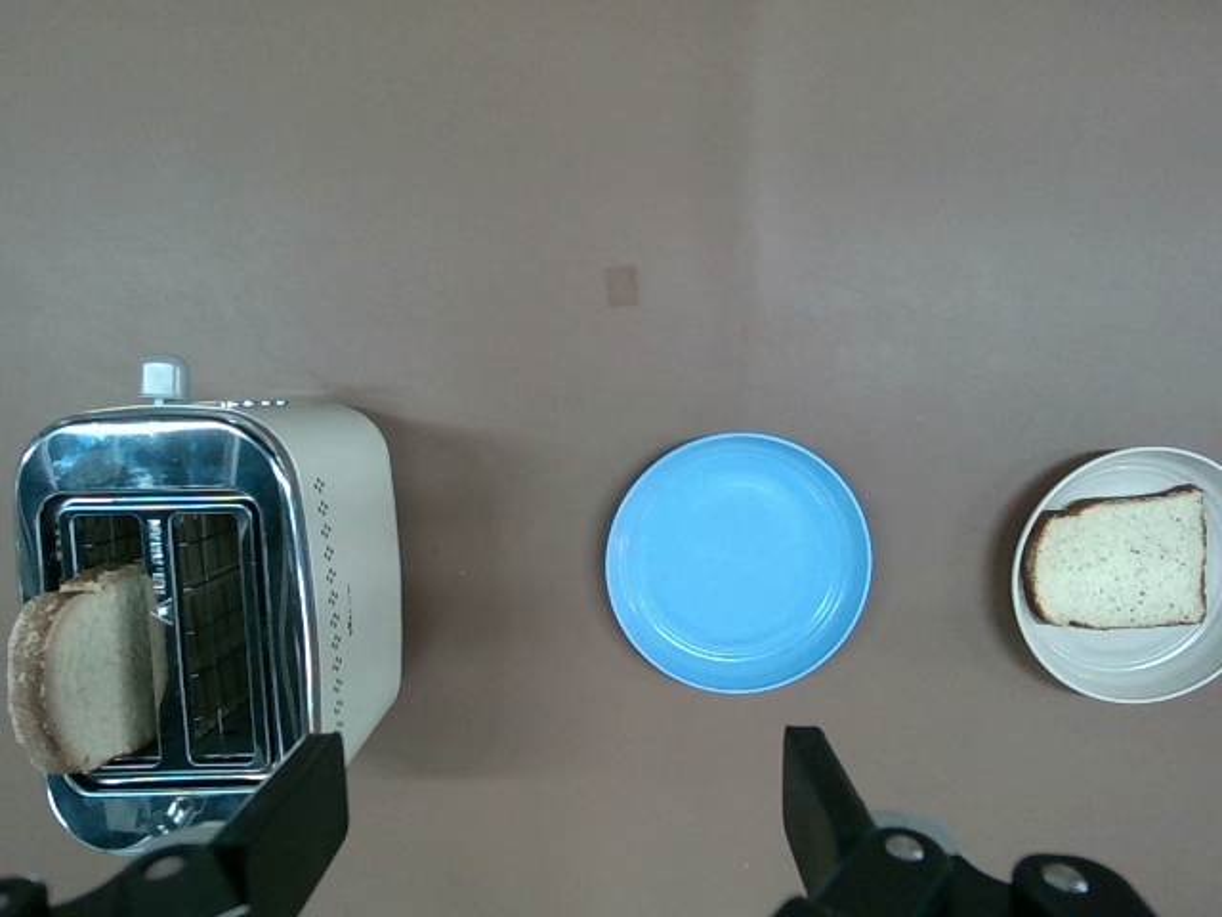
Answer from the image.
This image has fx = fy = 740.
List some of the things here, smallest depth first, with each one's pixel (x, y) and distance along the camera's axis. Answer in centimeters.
bread slice: [86, 661]; 37.2 cm
silver toaster: [264, 533]; 38.8 cm
bread slice: [1116, 562]; 55.7 cm
blue plate: [736, 562]; 56.6 cm
white plate: [1154, 663]; 57.3 cm

